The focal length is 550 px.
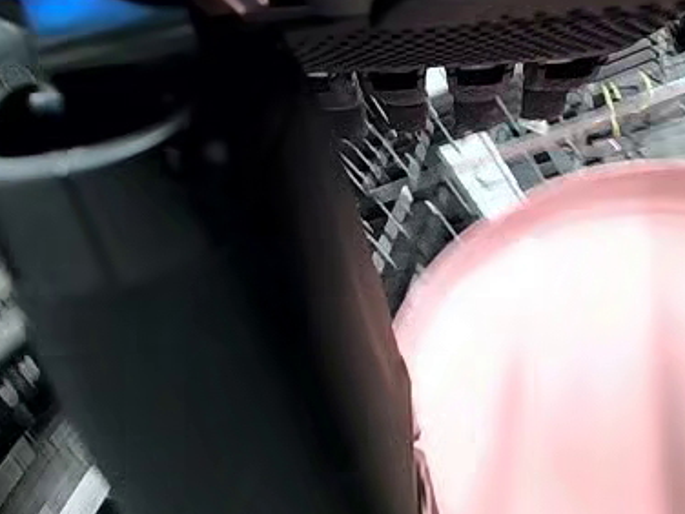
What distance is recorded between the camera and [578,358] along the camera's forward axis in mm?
259

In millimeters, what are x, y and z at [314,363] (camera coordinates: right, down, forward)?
(-3, 12, 65)

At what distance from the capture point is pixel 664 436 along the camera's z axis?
0.217 meters

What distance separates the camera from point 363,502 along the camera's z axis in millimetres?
78

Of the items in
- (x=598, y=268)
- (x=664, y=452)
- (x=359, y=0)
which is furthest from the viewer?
(x=598, y=268)

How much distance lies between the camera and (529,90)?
0.125 metres

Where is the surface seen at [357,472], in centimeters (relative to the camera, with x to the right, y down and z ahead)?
(0.2, 2.8, 7.5)

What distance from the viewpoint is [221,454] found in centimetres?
6.6

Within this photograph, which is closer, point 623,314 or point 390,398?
point 390,398

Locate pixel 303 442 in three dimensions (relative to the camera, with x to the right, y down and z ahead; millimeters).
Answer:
(-4, 22, 68)

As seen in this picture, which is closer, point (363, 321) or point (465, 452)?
point (363, 321)

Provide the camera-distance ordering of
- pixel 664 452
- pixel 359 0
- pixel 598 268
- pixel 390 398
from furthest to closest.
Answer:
pixel 598 268 > pixel 664 452 > pixel 390 398 > pixel 359 0

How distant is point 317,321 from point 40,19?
0.039 metres

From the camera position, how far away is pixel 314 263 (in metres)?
0.062

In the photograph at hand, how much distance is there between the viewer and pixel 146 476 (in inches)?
2.72

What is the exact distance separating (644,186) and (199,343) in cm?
28.0

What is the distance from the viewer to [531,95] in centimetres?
12.6

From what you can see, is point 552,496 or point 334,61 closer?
point 334,61

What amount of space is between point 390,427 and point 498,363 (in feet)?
0.704

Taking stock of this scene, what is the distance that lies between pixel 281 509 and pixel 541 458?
0.201m

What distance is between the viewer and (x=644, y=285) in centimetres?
26.0

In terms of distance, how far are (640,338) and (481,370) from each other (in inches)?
3.14
